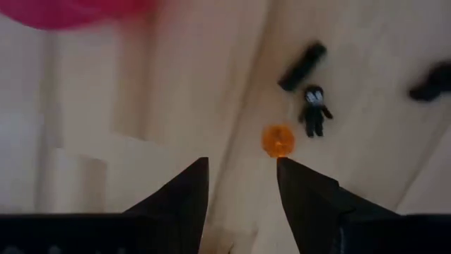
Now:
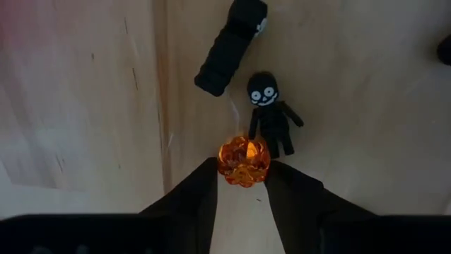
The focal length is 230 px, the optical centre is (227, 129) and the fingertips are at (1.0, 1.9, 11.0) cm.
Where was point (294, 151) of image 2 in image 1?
[324, 135]
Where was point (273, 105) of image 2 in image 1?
[319, 104]
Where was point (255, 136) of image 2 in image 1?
[303, 120]
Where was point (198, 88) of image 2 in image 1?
[277, 85]
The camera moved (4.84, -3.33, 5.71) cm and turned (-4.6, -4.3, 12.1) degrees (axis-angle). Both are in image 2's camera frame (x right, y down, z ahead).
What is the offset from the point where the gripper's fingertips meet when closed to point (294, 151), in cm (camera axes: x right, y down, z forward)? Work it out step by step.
Same point in image 1: (324, 135)
Lens distortion: small
With the camera's turn undone = (324, 135) rotated by (4.6, 4.3, -12.1) degrees = (343, 93)
Disparity in y = 93 - 151 = -58 px
Pixels from centre = 93 - 129 = -36 px
Depth = (focal length * move down - pixels from centre * move ahead) / disparity = (230 * (-3.33) - (-36) * 5.71) / (-58) = (-765.9 - (-205.56)) / (-58) = -560.34 / (-58) = 9.7 cm
Right of the camera = (x - centre x) * depth / focal length = (294 - 227) * 9.7 / 230 = 2.8 cm
Down from the camera = (y - centre y) * depth / focal length = (151 - 129) * 9.7 / 230 = 0.9 cm
Offset = (right, down, depth) - fingertips = (2.8, 0.9, 9.7) - (1.0, 1.9, 11.0) = (1.8, -1.0, -1.3) cm
Would the fingertips close on that exact spot? maybe
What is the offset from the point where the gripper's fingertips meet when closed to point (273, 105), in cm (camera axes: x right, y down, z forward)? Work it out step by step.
Same point in image 1: (319, 104)
Lens distortion: small
With the camera's turn undone = (319, 104) rotated by (4.6, 4.3, -12.1) degrees = (331, 62)
Disparity in x = 331 - 273 = 58 px
Pixels from centre = 331 - 227 = 104 px
Depth = (focal length * move right - pixels from centre * move ahead) / disparity = (230 * 4.84 - 104 * 5.71) / 58 = (1113.2 - 593.84) / 58 = 519.36 / 58 = 9.0 cm
Right of the camera = (x - centre x) * depth / focal length = (273 - 227) * 9.0 / 230 = 1.8 cm
Down from the camera = (y - centre y) * depth / focal length = (105 - 129) * 9.0 / 230 = -0.9 cm
Offset = (right, down, depth) - fingertips = (1.8, -0.9, 9.0) - (1.0, 1.9, 11.0) = (0.8, -2.8, -2.0) cm
Would the fingertips close on that exact spot? no
